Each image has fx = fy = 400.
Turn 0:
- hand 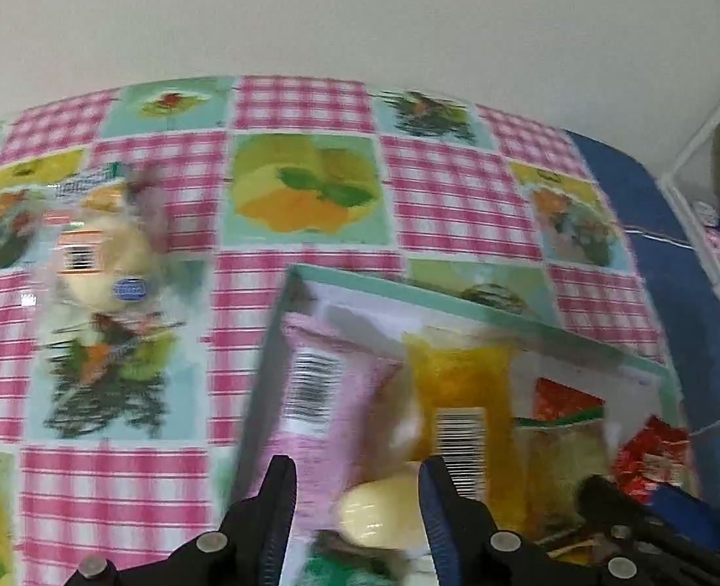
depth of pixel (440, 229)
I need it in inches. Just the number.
11.5
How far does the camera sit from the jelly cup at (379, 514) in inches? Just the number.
5.8
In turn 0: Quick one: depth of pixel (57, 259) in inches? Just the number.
6.9
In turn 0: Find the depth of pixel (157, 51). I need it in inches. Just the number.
12.0
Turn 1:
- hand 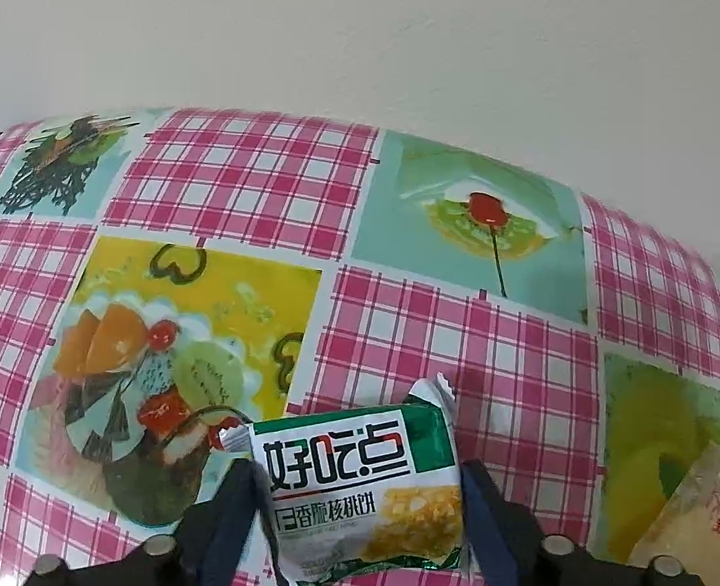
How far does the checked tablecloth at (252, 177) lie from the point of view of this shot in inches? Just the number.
7.3
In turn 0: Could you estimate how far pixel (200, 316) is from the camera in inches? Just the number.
8.9
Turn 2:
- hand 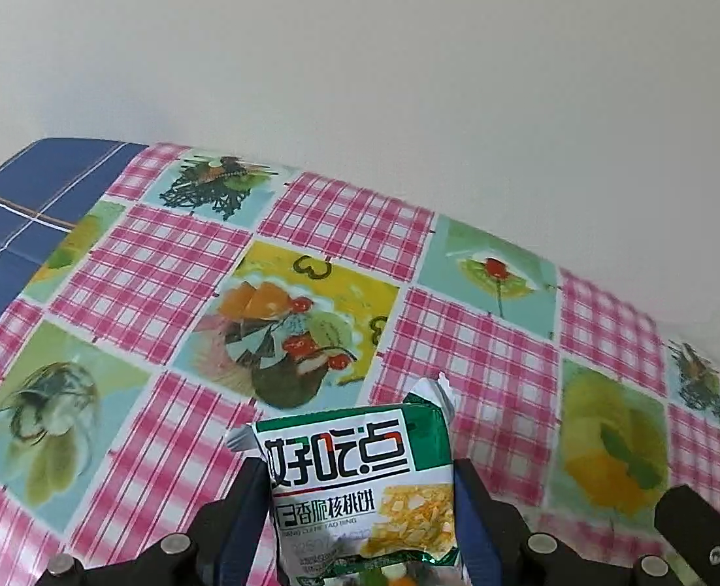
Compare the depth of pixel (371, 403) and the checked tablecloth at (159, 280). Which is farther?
checked tablecloth at (159, 280)
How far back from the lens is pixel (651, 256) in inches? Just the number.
11.5
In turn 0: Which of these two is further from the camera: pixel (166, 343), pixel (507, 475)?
pixel (166, 343)
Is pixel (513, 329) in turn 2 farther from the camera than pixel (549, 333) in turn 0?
yes
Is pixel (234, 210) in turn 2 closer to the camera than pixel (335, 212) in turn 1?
no
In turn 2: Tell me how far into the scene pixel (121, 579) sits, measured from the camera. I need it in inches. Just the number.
2.1
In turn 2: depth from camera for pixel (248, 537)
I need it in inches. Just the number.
3.0
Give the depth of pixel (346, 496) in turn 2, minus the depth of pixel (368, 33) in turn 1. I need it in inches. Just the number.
-2.7
